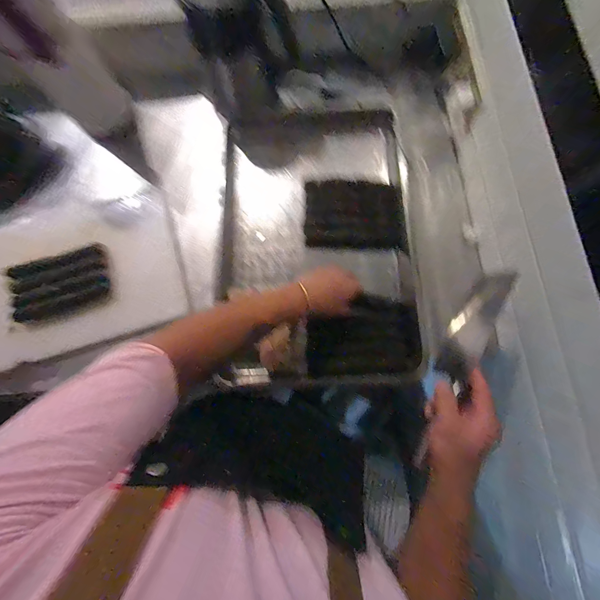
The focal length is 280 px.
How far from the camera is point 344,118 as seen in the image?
2.102 feet

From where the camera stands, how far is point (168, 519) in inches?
7.67

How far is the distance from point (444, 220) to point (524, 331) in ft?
0.932

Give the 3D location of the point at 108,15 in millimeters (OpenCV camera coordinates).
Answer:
(-390, -585, 583)

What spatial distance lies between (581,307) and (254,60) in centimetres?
77.0

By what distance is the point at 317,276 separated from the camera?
0.596 m

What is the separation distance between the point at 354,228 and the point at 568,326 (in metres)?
0.387

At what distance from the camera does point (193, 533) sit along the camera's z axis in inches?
7.69

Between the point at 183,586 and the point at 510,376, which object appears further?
the point at 510,376

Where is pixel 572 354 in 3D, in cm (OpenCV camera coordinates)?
(38.9, 7.7, 39.0)

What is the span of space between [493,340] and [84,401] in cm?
61.1

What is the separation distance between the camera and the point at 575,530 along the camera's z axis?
12.58 inches

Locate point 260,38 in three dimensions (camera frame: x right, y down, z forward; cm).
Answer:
(-8.3, -55.8, 59.7)

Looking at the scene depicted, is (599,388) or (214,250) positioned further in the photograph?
(214,250)

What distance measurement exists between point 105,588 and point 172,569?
0.034 meters

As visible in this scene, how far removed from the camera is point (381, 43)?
2.075ft

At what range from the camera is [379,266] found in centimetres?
57.1

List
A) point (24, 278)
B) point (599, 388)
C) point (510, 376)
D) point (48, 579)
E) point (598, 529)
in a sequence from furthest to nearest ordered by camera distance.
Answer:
point (24, 278) → point (510, 376) → point (599, 388) → point (598, 529) → point (48, 579)

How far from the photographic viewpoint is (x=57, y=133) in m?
0.663

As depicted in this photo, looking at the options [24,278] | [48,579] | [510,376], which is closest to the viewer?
[48,579]

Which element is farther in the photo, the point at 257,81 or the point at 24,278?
the point at 257,81

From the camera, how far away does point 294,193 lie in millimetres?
620

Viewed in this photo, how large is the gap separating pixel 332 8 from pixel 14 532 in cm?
89.1
